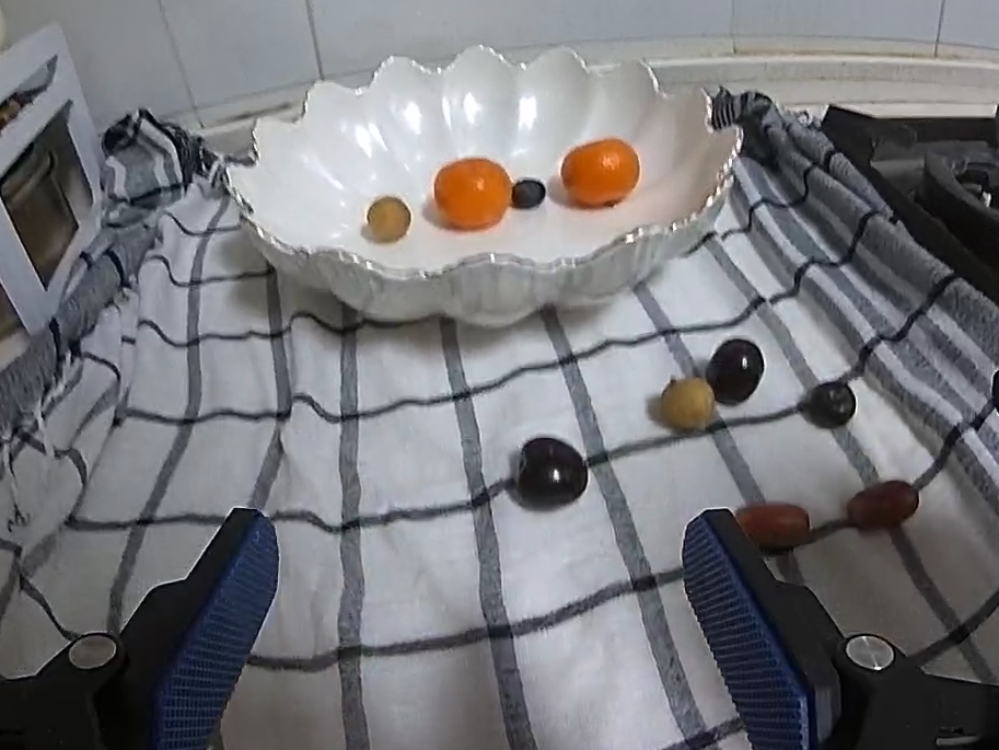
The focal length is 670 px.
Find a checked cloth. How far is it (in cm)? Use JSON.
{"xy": [379, 693], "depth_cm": 20.0}
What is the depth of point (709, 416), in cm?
26.9
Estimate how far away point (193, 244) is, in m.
0.43
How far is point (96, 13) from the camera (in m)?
0.41
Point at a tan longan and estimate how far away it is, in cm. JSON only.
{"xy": [687, 403], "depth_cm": 26.6}
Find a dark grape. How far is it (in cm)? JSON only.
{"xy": [829, 405], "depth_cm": 26.3}
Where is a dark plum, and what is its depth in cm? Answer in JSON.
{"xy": [550, 471], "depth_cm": 24.3}
